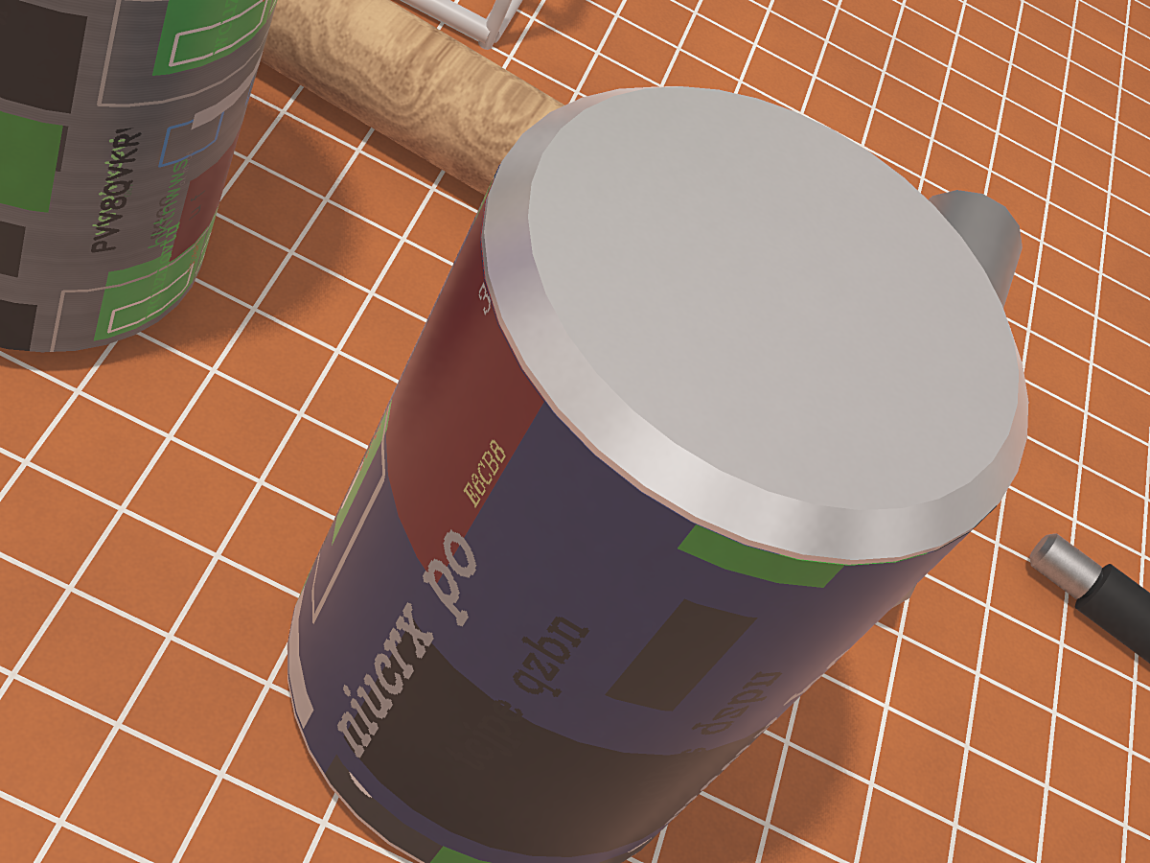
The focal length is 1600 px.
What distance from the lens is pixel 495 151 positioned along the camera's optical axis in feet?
1.076

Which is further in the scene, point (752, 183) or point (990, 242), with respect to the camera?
point (990, 242)

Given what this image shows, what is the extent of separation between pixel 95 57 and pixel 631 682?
0.115m

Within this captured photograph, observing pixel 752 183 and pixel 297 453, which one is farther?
pixel 297 453

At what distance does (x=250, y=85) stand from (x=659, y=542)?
124mm

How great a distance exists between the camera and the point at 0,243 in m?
0.252

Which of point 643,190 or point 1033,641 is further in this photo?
point 1033,641

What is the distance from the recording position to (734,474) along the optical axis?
17.3 cm

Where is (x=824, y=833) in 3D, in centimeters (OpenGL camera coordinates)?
(4.4, -7.1, -28.3)

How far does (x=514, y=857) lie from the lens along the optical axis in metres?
0.241

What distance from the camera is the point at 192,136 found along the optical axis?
249mm

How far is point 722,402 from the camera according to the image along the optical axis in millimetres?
179

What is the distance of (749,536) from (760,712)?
0.157 ft

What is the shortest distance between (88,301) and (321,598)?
6.9 centimetres

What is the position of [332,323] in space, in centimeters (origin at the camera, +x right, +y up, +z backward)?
(-4.7, 2.1, -31.0)

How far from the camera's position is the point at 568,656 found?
198 mm

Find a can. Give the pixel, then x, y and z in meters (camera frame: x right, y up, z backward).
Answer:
[646, 476], at (0.008, -0.005, -0.173)

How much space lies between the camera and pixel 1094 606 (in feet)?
1.088
